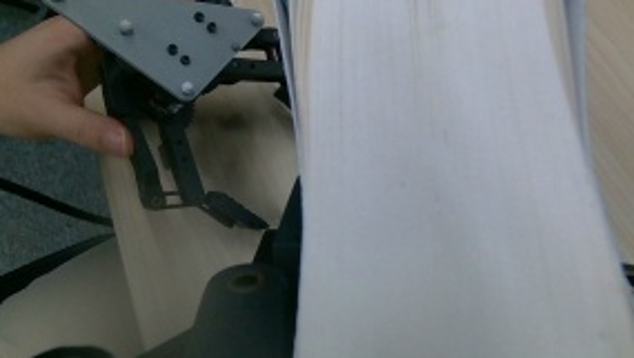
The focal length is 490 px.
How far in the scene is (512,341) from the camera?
5.9cm

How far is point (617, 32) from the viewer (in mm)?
340

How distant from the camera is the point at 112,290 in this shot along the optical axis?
1.287 ft

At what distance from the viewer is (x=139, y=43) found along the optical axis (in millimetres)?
233

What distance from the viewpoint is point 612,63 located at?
1.084ft

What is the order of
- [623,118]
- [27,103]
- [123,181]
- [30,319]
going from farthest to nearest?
[30,319]
[123,181]
[623,118]
[27,103]

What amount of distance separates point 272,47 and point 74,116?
12.2 cm

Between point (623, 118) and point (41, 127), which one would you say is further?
point (623, 118)

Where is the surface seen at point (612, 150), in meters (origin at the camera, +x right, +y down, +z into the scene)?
(0.197, -0.019, 0.303)

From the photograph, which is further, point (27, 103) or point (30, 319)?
point (30, 319)

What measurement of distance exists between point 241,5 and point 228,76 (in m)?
0.143

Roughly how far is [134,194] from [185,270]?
72 millimetres

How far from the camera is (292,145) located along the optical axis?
0.349 metres

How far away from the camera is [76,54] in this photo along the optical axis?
280mm

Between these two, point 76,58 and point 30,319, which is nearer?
point 76,58

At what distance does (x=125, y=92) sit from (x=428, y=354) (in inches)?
9.96

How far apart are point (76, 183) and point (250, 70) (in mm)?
1049

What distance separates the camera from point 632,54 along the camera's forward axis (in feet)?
1.084

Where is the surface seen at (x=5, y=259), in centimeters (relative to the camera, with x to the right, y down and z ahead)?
(-70.0, 18.1, 116.9)

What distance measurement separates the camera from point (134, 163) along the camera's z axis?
279 millimetres

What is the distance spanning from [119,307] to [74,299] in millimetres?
40

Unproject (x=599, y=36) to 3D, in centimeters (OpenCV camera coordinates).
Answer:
(21.3, -10.7, 34.2)

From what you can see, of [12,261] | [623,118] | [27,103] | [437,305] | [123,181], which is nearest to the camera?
[437,305]
